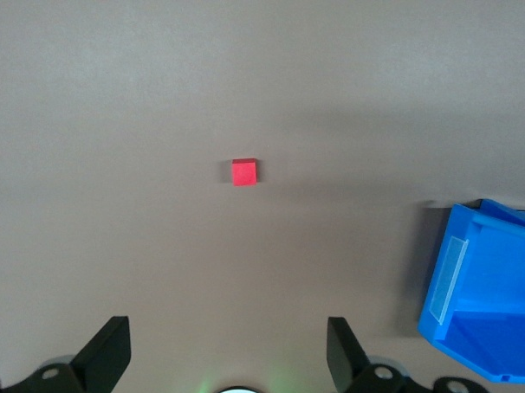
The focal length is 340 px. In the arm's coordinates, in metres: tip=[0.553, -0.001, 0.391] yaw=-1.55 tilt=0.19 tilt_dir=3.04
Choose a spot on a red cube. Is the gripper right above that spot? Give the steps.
Red cube: at (244, 177)
Where the gripper would land: (249, 182)
Offset right in the picture ≈ -0.006 m
Offset up in the picture ≈ 0.015 m
Picture right, in the arm's axes = (cos(yaw), sin(yaw)) = (cos(-1.55), sin(-1.55)) = (0.021, -1.000)
Picture up, in the arm's axes = (-sin(yaw), cos(yaw)) = (1.000, 0.021)
Move = offset right × picture right + offset up × picture up = -0.006 × (0.021, -1.000) + 0.015 × (1.000, 0.021) = (0.015, 0.006) m
Target = tip + move = (0.553, -0.001) + (0.015, 0.006) = (0.568, 0.005) m
Distance to move = √(0.015² + 0.006²) = 0.016 m
Lined up (within 0.02 m)? 0.016 < 0.02, so yes
